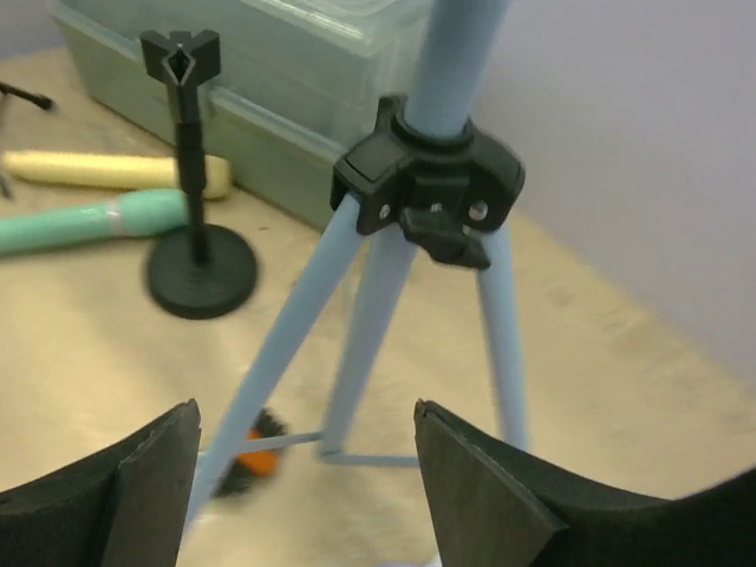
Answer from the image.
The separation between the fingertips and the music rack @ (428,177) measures eight centimetres.
